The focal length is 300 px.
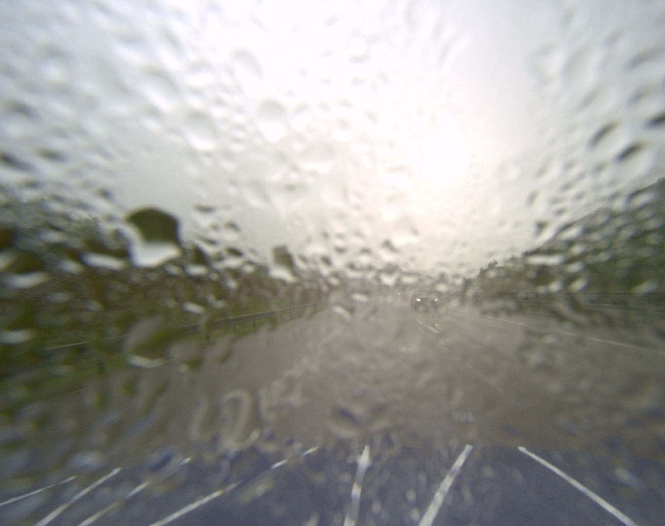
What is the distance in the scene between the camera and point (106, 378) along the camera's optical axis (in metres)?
6.78

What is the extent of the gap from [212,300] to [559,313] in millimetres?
21391

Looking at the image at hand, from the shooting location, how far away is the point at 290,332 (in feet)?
44.1

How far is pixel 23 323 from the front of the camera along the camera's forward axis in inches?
389

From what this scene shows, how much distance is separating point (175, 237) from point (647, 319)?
2908 centimetres

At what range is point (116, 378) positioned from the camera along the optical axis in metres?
6.93

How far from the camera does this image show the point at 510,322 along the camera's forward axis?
43.3ft

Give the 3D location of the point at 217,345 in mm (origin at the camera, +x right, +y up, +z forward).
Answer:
(-3839, -2860, 10553)

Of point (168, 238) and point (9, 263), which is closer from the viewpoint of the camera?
point (9, 263)

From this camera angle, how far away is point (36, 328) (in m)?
10.1

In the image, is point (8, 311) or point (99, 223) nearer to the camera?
point (8, 311)

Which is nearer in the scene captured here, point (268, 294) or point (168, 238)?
point (168, 238)

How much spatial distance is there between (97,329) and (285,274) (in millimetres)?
51881

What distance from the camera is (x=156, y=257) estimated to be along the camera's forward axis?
2116cm

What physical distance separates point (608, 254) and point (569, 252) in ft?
64.6

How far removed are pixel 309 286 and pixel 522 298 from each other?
39259mm

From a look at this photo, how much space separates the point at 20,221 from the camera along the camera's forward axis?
1364 cm

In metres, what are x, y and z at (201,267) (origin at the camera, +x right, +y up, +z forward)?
(-9.75, -0.53, 24.52)

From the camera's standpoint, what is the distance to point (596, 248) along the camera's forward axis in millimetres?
49069

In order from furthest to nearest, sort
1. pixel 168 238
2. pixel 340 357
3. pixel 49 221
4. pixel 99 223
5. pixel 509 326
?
pixel 168 238
pixel 99 223
pixel 49 221
pixel 509 326
pixel 340 357

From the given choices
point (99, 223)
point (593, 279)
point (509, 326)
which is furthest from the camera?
point (593, 279)

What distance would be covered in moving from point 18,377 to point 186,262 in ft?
62.6

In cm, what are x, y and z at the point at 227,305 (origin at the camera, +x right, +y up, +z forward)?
(-703, -303, 2155)
